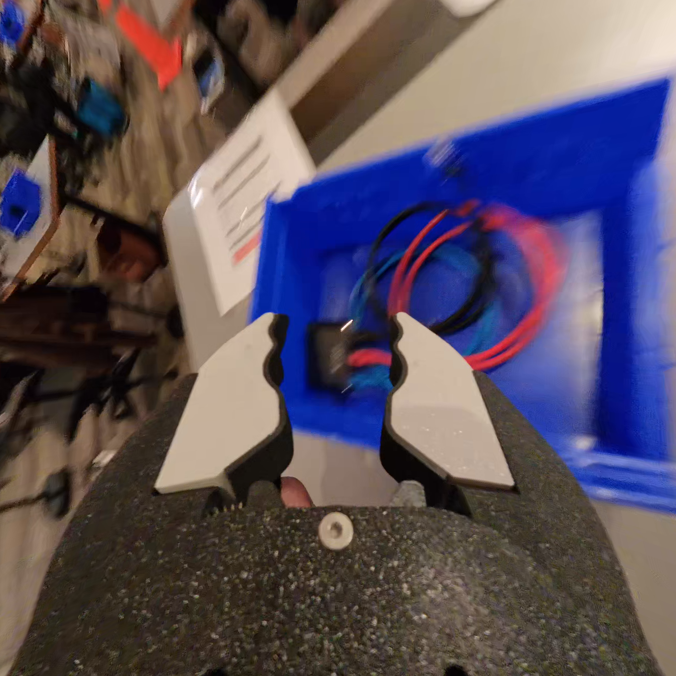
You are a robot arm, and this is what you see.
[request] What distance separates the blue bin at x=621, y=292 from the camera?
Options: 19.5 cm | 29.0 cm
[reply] 19.5 cm
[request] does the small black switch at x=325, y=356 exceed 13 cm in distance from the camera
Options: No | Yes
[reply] Yes
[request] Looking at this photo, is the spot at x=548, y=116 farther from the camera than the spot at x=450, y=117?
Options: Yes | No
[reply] No
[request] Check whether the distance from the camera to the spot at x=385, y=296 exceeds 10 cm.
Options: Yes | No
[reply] Yes
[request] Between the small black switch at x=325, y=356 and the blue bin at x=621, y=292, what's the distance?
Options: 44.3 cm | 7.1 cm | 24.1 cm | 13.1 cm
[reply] 24.1 cm
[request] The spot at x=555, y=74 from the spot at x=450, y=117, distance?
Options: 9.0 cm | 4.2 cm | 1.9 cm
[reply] 9.0 cm
